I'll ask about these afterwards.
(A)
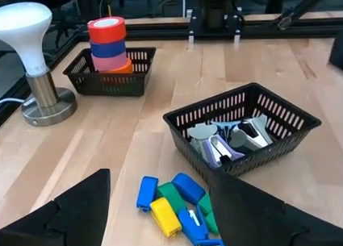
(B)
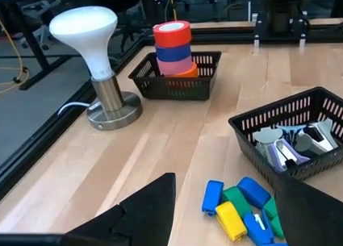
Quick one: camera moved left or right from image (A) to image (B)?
left
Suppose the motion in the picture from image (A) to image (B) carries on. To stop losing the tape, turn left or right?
right
